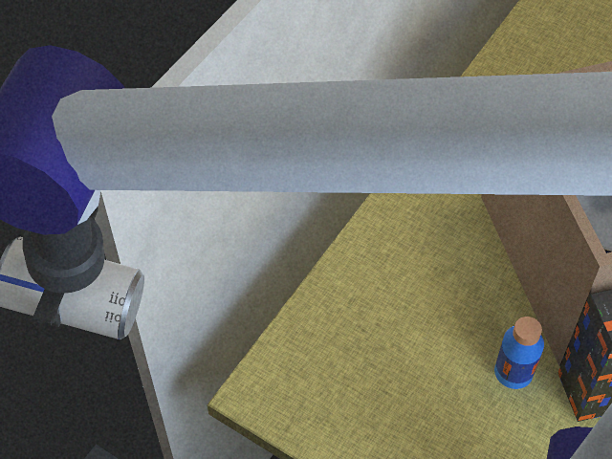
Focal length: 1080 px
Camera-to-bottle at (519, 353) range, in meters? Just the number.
1.2
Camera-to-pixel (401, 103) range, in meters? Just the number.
0.6
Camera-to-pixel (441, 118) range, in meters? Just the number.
0.6
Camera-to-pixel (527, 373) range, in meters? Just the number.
1.2
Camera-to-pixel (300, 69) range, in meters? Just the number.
1.2
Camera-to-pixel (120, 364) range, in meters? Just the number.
2.0
